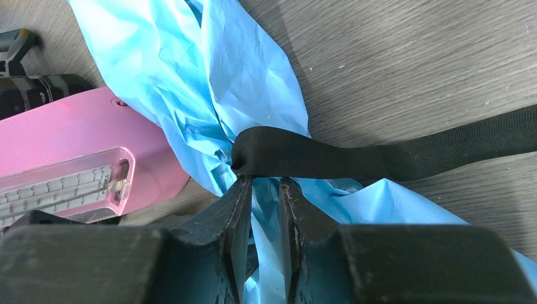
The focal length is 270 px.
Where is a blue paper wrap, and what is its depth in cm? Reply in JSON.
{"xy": [190, 61], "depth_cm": 15.9}
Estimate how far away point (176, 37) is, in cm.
15.7
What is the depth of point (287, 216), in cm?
9.7
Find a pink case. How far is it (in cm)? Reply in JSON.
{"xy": [83, 133], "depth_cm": 20.9}
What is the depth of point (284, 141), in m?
0.149
